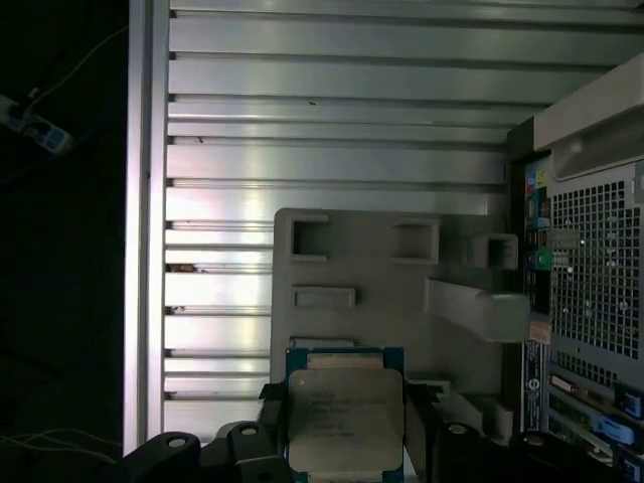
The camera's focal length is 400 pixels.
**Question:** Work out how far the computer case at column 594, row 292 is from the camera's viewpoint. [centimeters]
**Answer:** 27.4 centimeters.

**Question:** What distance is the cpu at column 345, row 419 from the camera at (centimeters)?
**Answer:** 14.2 centimeters.

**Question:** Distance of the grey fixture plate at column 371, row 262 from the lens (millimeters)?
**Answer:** 368 millimeters.

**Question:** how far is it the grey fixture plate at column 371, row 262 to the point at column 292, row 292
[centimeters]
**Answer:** 7.8 centimeters.

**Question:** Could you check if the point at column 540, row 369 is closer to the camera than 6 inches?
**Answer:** No.

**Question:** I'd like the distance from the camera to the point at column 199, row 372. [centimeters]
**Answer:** 37.1 centimeters.

